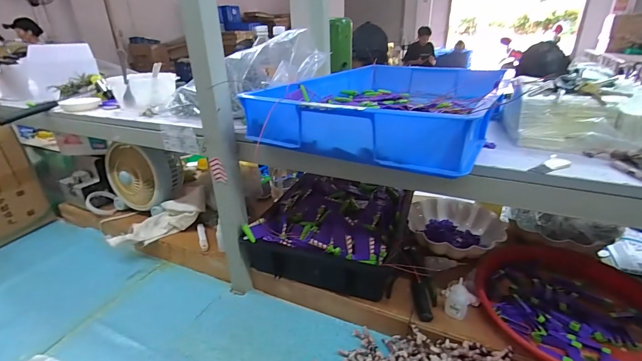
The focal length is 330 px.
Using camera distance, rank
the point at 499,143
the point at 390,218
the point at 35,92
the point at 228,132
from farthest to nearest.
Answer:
1. the point at 35,92
2. the point at 390,218
3. the point at 228,132
4. the point at 499,143

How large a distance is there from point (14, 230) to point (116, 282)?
419mm

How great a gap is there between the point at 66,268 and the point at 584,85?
116.1 cm

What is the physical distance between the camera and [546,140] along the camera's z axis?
0.49 meters

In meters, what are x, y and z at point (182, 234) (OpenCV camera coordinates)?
(-0.356, 0.139, 0.839)

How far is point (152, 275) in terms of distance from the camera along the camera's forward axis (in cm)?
79.4

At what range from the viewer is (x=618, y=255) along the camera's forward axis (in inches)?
31.35

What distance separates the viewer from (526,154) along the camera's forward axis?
473 mm

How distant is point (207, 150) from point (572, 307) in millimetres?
710

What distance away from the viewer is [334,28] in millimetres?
1070

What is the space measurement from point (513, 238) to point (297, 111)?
1.806 feet

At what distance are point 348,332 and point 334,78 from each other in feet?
1.76

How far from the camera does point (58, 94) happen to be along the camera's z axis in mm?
942

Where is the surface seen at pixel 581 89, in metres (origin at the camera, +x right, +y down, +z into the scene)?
(0.383, -0.134, 0.478)

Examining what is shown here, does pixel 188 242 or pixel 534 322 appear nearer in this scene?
pixel 534 322

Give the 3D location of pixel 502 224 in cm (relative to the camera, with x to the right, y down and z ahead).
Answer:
(41.2, 10.0, 74.0)

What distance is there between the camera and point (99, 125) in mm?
796

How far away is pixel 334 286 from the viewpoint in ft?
2.06

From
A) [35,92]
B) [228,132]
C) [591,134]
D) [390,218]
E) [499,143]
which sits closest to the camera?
[591,134]

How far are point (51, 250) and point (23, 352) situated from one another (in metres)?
0.35

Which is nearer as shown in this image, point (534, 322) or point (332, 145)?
point (332, 145)

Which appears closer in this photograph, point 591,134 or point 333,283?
point 591,134

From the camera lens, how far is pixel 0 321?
2.290 ft
